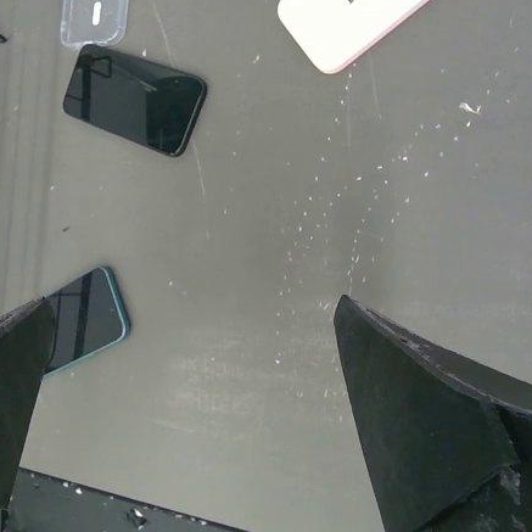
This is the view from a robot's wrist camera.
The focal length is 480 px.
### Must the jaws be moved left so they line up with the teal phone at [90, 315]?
Yes.

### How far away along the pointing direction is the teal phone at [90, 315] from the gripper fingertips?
15.3 centimeters.

